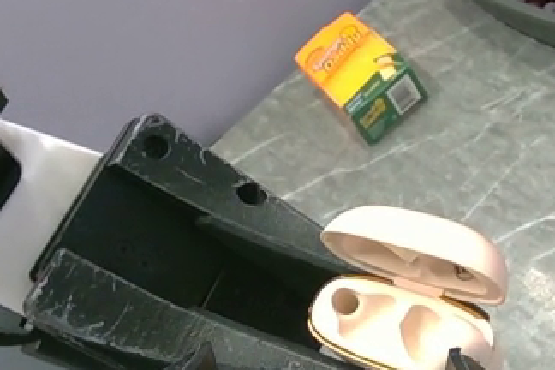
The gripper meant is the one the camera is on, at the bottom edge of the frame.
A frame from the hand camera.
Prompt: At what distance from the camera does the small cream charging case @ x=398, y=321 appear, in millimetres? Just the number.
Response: 179

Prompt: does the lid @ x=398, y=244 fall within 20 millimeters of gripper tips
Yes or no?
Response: no

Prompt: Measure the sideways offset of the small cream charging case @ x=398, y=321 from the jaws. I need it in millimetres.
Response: right 17

